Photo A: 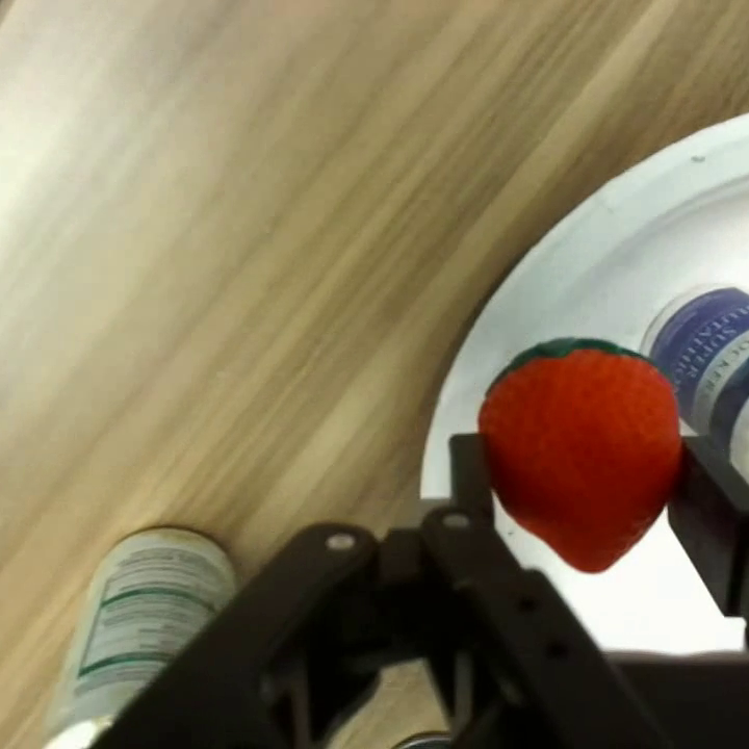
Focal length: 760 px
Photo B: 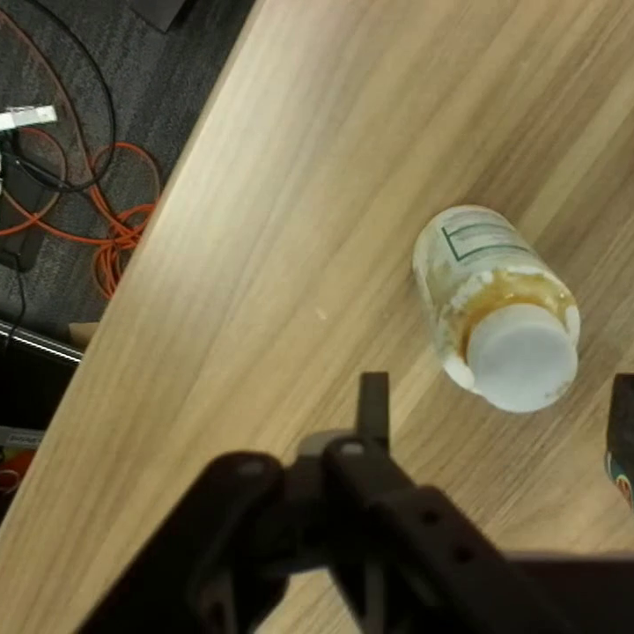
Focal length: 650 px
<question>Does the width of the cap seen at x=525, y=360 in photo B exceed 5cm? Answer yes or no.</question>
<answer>no</answer>
